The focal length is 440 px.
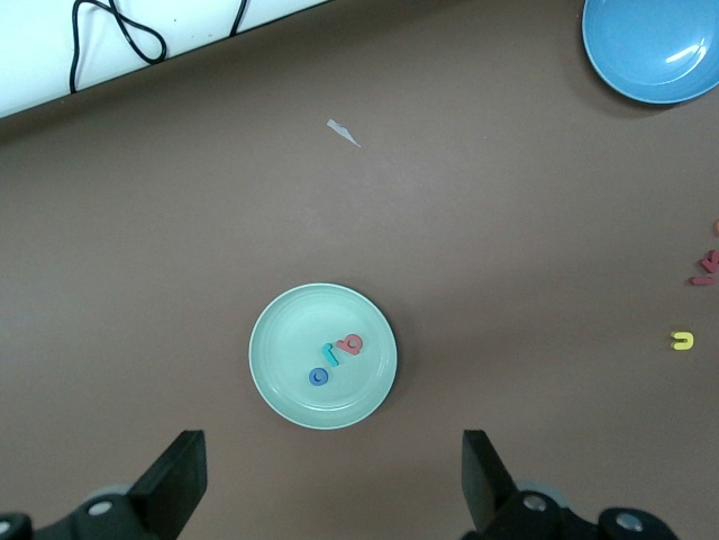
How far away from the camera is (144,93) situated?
1.923 ft

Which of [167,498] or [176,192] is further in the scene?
[176,192]

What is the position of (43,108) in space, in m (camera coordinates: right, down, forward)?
(-0.443, -0.230, 0.598)

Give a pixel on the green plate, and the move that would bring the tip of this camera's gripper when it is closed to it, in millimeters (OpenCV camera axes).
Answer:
(293, 339), offset (-84, 25, 431)

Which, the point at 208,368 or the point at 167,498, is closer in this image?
the point at 167,498

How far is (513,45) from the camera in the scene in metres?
0.55

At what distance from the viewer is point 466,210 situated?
0.57 metres

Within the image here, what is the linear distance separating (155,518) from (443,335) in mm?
498

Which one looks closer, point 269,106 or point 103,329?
point 269,106

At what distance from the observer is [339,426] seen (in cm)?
57.7

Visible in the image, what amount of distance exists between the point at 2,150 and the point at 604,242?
831 mm

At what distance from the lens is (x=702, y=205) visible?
547 millimetres

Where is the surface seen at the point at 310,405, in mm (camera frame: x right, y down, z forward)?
(-72, 179, 596)

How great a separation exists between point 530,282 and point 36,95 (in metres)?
0.72

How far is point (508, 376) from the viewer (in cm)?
58.3

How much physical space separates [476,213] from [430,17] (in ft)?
0.84

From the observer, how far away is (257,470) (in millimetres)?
619

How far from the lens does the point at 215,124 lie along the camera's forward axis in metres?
0.58
